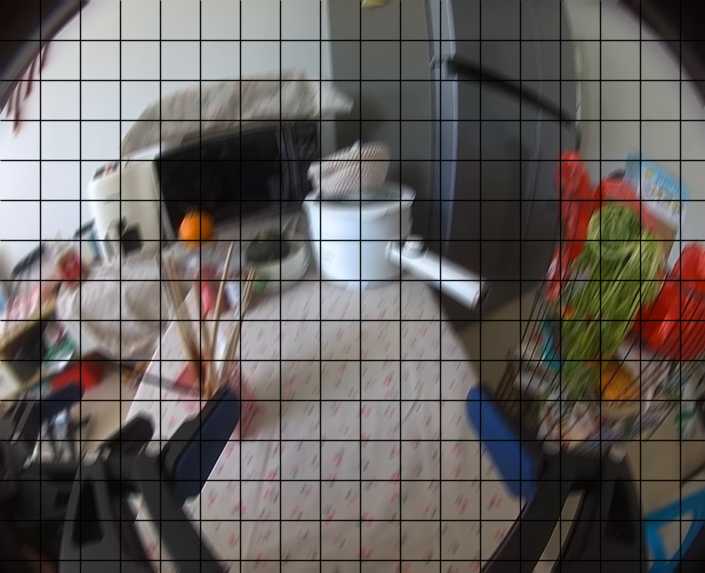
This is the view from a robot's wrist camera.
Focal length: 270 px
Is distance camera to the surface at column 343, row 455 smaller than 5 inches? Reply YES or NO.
NO
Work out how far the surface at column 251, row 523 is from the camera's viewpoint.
8.8 inches
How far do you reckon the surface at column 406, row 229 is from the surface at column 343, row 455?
17.0 inches
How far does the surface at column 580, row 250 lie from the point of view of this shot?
10.9 inches
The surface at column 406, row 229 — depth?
21.0 inches
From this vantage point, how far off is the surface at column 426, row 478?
10.4 inches
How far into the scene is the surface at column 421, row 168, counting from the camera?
23.2 inches
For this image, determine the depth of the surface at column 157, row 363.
16.5 inches
